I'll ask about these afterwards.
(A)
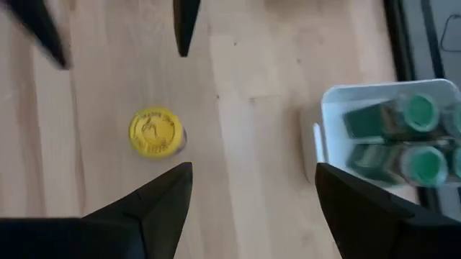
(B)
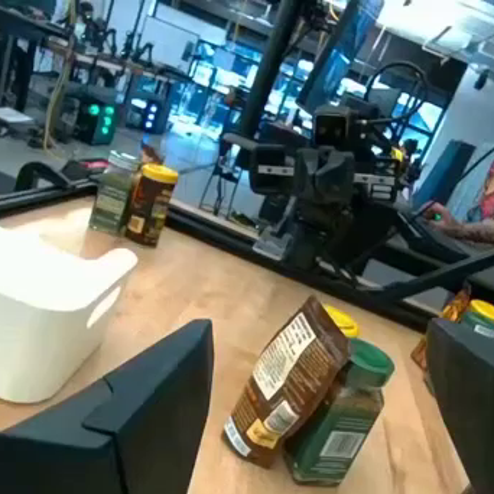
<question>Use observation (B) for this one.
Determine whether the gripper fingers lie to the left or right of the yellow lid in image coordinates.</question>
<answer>Left.</answer>
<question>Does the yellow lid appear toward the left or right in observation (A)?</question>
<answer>Left.</answer>
